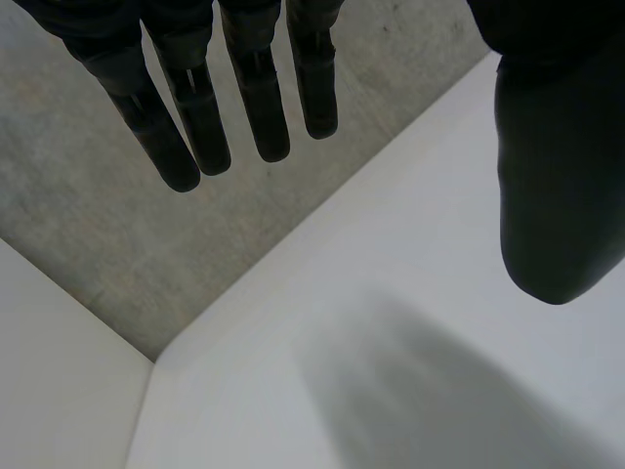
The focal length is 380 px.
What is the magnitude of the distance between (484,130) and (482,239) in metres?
0.21

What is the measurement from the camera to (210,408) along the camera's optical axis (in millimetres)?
372

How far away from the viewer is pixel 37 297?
52.5 centimetres

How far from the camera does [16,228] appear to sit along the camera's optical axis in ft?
1.86

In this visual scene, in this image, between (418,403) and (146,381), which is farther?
(146,381)

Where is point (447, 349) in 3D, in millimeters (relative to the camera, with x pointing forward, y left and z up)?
(230, -81, -67)

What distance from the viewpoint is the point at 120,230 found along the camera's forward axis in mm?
603

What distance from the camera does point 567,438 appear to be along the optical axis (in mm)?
154

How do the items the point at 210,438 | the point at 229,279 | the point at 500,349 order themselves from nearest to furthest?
1. the point at 500,349
2. the point at 210,438
3. the point at 229,279

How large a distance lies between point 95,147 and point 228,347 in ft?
1.21

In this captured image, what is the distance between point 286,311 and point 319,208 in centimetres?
27.3

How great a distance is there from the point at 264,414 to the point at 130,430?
26.8cm

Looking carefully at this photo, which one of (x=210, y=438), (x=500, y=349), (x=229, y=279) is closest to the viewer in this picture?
(x=500, y=349)

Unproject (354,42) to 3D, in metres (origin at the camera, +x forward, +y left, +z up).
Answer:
(0.634, -0.067, 0.325)

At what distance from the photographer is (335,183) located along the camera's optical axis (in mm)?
672

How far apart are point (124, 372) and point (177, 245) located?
8.05 inches

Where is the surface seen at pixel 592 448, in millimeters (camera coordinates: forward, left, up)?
(147, -108, -82)

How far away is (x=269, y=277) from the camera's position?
558 mm

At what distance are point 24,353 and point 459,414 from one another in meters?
0.47

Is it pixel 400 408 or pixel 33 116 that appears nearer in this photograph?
pixel 400 408

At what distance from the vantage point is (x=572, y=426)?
157mm

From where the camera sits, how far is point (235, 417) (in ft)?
1.08

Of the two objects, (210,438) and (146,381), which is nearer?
(210,438)
